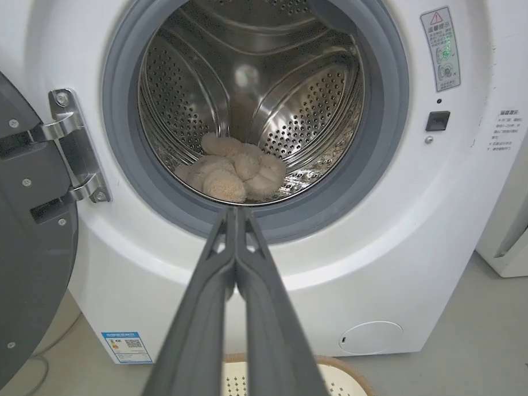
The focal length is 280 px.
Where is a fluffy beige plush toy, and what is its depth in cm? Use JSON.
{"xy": [219, 179], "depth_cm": 49.8}
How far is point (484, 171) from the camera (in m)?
0.32
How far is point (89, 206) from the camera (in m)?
0.37
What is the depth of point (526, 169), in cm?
57.4
